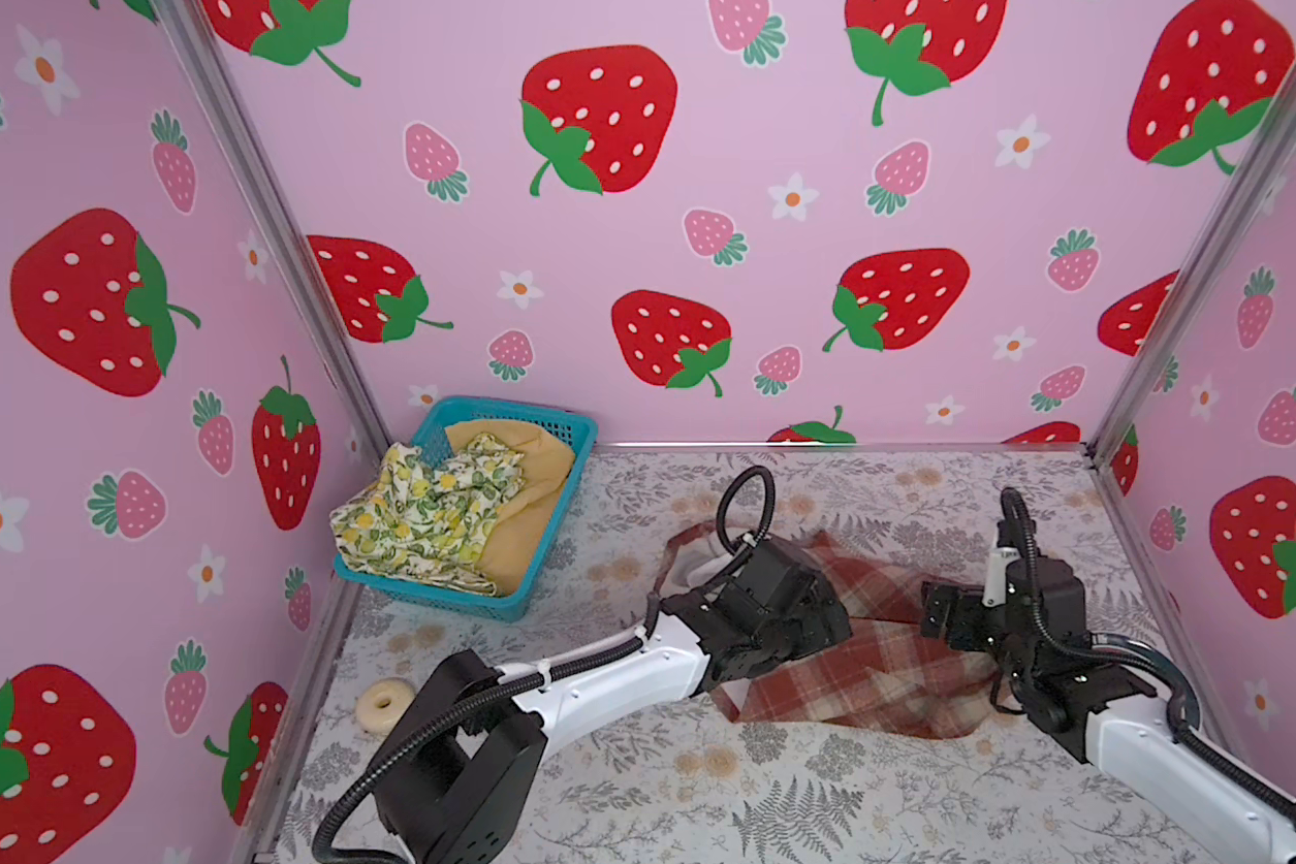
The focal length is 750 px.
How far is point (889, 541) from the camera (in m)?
1.125
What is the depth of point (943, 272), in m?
1.040
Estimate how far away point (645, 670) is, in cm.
57.3
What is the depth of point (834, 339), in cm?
112.3
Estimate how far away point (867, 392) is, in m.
1.202
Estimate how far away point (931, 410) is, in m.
1.229
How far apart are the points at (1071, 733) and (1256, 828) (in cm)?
16.0
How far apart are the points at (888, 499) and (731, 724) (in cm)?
46.1
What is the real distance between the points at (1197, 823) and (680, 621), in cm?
39.4
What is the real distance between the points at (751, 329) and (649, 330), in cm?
15.1
